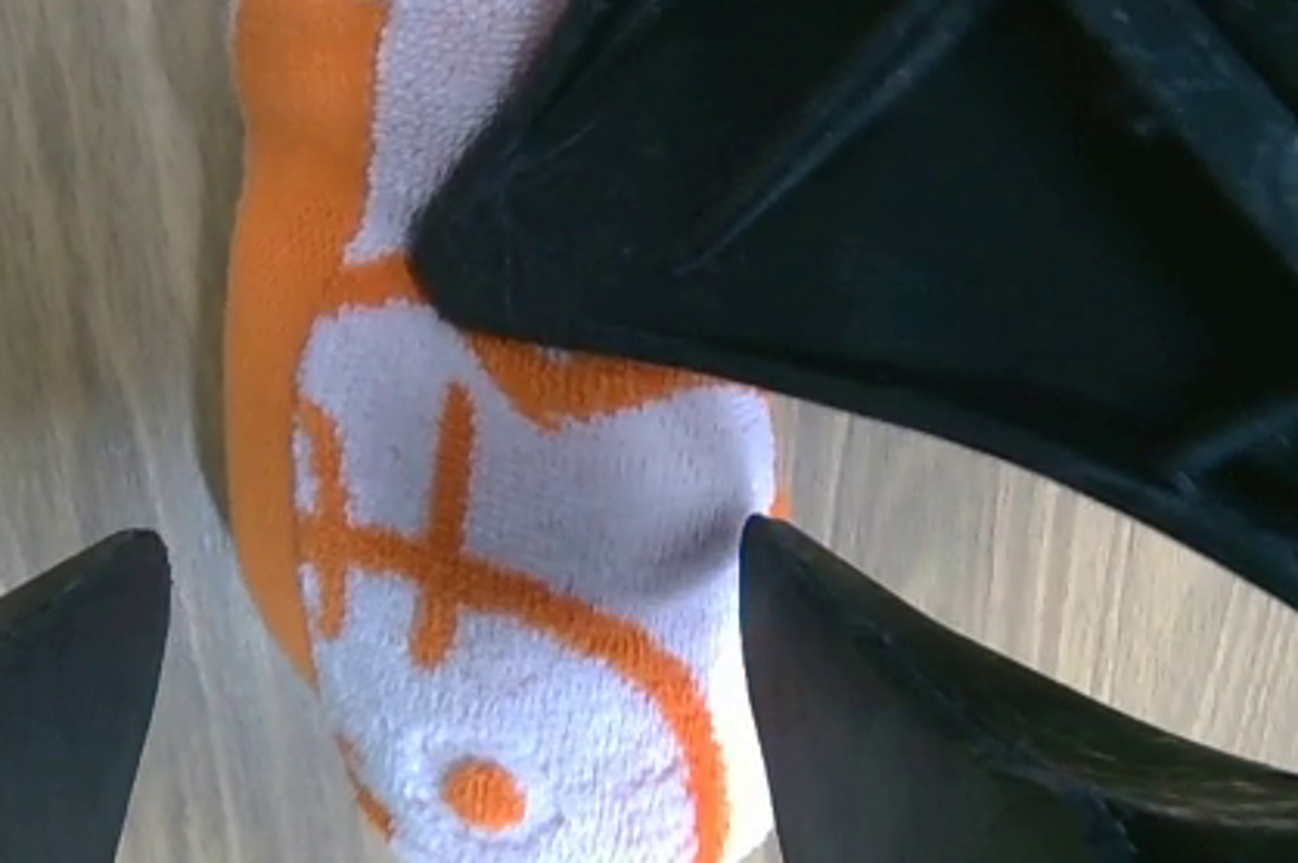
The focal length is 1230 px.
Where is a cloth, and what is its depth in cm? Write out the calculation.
Location: (482, 526)
Edges: (228, 397), (762, 397)
Size in the image = 762 - 228 = 534 px
True size ≈ 6.8 cm
Distance = focal length · true size / size in the image = 1230 · 6.8 / 534 = 15.7 cm
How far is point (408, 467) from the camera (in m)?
0.148
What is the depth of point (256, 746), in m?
0.199
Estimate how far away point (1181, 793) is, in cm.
6.9
